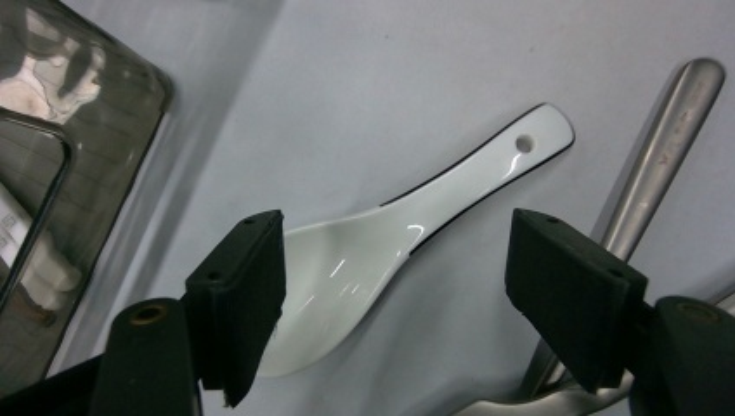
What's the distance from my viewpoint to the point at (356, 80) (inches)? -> Estimated at 5.4 in.
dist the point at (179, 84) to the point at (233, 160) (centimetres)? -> The distance is about 3.9 cm.
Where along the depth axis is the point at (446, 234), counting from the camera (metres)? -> It's roughly 0.130 m from the lens.
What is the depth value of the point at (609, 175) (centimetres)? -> Roughly 12.4 cm.
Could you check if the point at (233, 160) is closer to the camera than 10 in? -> Yes
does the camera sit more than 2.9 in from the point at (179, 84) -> Yes
